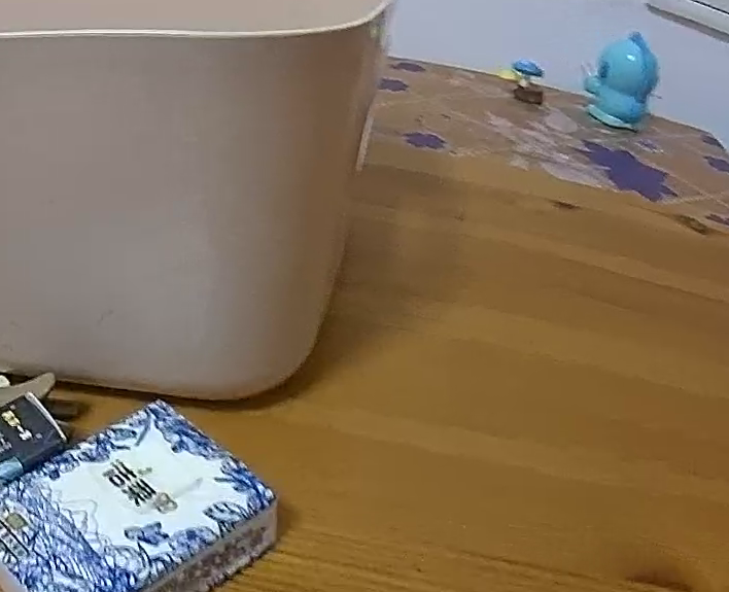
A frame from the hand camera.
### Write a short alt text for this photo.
A pale bin, a patterned box and small figurines sit on a wooden table.

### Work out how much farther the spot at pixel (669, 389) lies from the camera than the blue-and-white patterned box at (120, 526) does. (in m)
0.116

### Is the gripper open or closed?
The gripper can't be clearly made out in this photo, so there's no telling whether it is open or closed.

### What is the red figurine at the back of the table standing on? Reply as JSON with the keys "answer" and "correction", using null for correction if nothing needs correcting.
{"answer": "a covering with purple flower shapes", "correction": "The figurine is light blue, not red."}

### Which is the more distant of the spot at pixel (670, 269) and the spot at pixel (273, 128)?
spot at pixel (670, 269)

